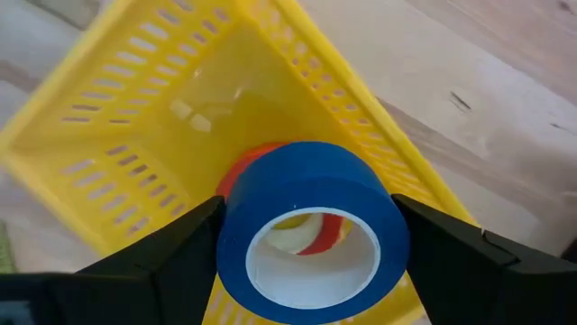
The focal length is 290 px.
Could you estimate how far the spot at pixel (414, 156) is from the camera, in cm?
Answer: approximately 12.2 cm
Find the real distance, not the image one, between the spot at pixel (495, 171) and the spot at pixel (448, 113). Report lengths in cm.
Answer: approximately 4.3 cm
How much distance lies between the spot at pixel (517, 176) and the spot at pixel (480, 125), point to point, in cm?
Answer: approximately 3.7 cm
